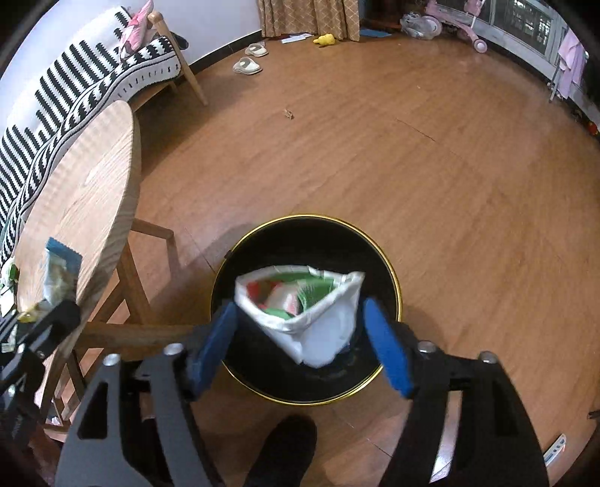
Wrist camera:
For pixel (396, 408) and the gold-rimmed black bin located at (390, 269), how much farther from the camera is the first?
The front-to-back separation from the gold-rimmed black bin located at (390, 269) back to pixel (396, 408) is 12.5 cm.
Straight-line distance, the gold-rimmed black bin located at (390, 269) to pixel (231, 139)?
As the crow flies, the gold-rimmed black bin located at (390, 269) to pixel (231, 139) is 78.2 cm.
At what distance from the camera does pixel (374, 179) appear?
In camera coordinates, pixel (374, 179) has a depth of 61.2 cm.
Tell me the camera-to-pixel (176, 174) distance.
From where the picture was taken, pixel (176, 174) is about 77.7 cm away.
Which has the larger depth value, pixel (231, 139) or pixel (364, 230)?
Comparing pixel (364, 230) and pixel (231, 139), the more distant object is pixel (231, 139).
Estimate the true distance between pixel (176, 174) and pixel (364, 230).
As the crow flies, pixel (176, 174) to pixel (364, 230) is 72.1 cm.
